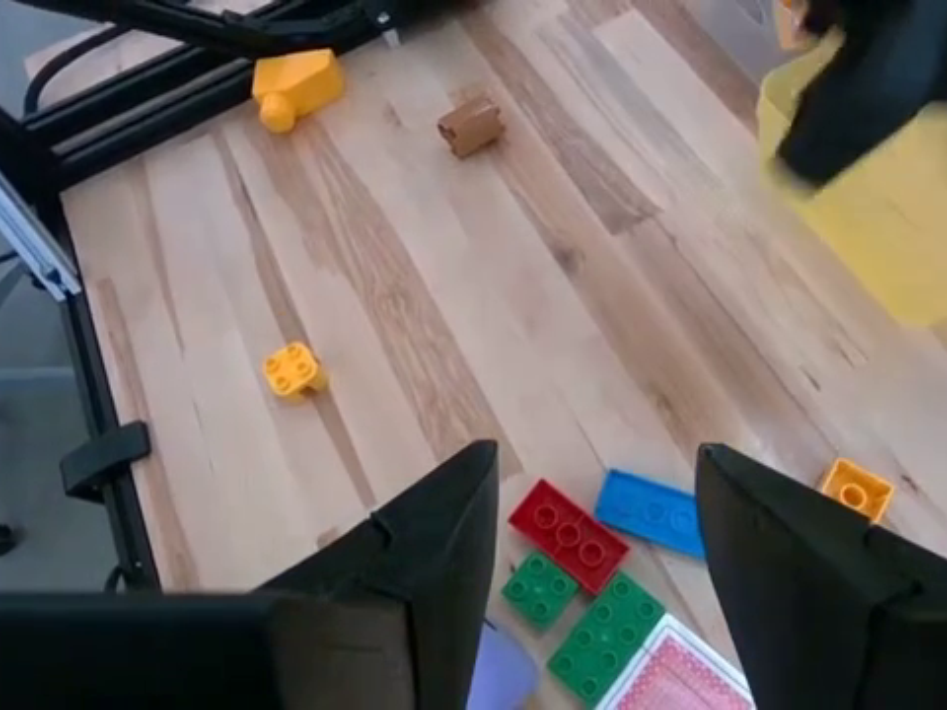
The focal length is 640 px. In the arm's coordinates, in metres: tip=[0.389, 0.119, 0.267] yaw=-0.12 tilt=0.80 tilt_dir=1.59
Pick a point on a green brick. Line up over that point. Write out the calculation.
Green brick: pixel (610, 632)
Spot straight below the gripper: (628, 590)
Offset right in the image ≈ -0.012 m
Offset up in the image ≈ -0.021 m
Image right, in the arm's axes = (cos(yaw), sin(yaw)) = (cos(-0.12), sin(-0.12)) = (0.993, -0.120)
Image up, in the arm's axes = (-sin(yaw), cos(yaw)) = (0.120, 0.993)
Move = offset right × image right + offset up × image up = -0.012 × (0.993, -0.120) + (-0.021) × (0.120, 0.993) = (-0.014, -0.019) m
Goal = tip + move = (0.389, 0.119) + (-0.014, -0.019) = (0.375, 0.100) m
Length of the move = √((-0.014)² + (-0.019)²) = 0.024 m
Lined up before the move (within 0.02 m)? 0.024 ≥ 0.02, so no
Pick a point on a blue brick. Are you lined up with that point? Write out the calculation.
Blue brick: pixel (646, 509)
Spot straight below the gripper: (628, 590)
Offset right in the image ≈ 0.012 m
Offset up in the image ≈ 0.044 m
Image right, in the arm's axes = (cos(yaw), sin(yaw)) = (cos(-0.12), sin(-0.12)) = (0.993, -0.120)
Image up, in the arm's axes = (-sin(yaw), cos(yaw)) = (0.120, 0.993)
Move = offset right × image right + offset up × image up = 0.012 × (0.993, -0.120) + 0.044 × (0.120, 0.993) = (0.017, 0.042) m
Goal = tip + move = (0.389, 0.119) + (0.017, 0.042) = (0.406, 0.161) m
Length of the move = √(0.017² + 0.042²) = 0.045 m
Lined up (within 0.02 m)? 0.045 ≥ 0.02, so no
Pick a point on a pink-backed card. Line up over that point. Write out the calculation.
Pink-backed card: pixel (677, 679)
Spot straight below the gripper: (628, 590)
Offset right in the image ≈ 0.021 m
Offset up in the image ≈ -0.043 m
Image right, in the arm's axes = (cos(yaw), sin(yaw)) = (cos(-0.12), sin(-0.12)) = (0.993, -0.120)
Image up, in the arm's axes = (-sin(yaw), cos(yaw)) = (0.120, 0.993)
Move = offset right × image right + offset up × image up = 0.021 × (0.993, -0.120) + (-0.043) × (0.120, 0.993) = (0.016, -0.045) m
Goal = tip + move = (0.389, 0.119) + (0.016, -0.045) = (0.405, 0.074) m
Length of the move = √(0.016² + (-0.045)²) = 0.048 m
Lined up before the move (within 0.02 m)? 0.048 ≥ 0.02, so no
